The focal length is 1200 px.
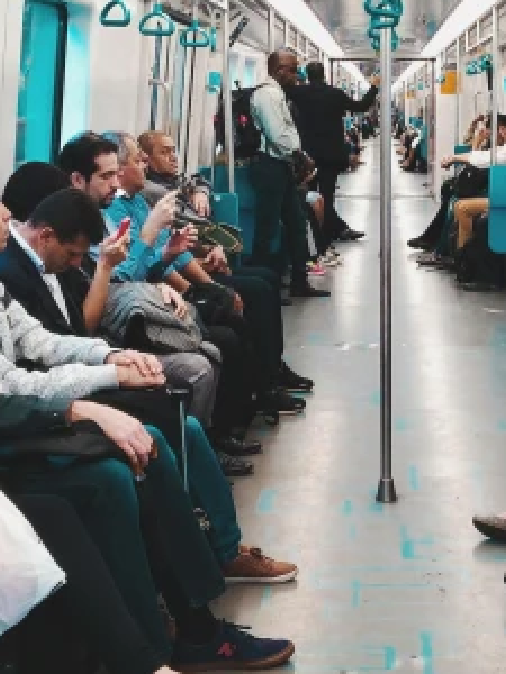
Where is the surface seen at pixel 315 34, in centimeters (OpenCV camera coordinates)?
(107, -510, 2013)

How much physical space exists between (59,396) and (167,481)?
0.40 meters

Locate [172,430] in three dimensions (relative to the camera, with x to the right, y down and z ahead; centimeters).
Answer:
(-25, 29, 382)

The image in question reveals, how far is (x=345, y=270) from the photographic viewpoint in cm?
1194

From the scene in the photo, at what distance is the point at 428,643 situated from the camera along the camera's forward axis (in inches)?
139

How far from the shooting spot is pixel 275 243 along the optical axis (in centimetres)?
976

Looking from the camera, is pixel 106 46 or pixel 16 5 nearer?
pixel 16 5

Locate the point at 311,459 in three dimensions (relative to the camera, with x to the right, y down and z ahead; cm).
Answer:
(27, 56, 545)

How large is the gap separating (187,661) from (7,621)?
43.2 inches

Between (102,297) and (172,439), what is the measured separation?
2.97 ft

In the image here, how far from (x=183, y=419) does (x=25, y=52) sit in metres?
3.76

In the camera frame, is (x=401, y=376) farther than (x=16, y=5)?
Yes

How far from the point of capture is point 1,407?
299cm

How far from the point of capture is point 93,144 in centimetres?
502

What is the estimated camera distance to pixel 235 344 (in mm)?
5607

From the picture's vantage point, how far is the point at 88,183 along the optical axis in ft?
16.5

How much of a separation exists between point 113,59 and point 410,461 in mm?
3707

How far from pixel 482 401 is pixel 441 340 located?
1.89 meters

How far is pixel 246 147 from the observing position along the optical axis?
33.0 feet

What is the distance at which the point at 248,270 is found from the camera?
6.88 m
